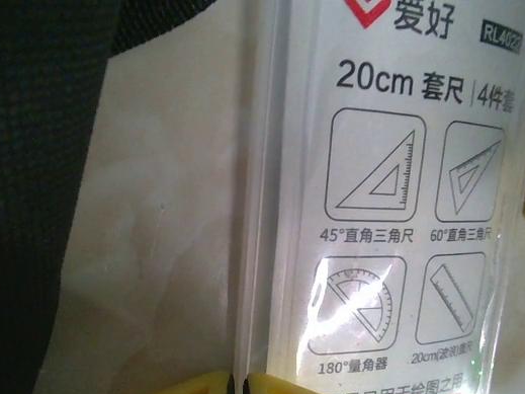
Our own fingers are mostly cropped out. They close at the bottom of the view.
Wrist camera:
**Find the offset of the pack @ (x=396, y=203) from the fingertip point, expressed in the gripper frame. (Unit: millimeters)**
36 mm right, 41 mm up, 18 mm forward

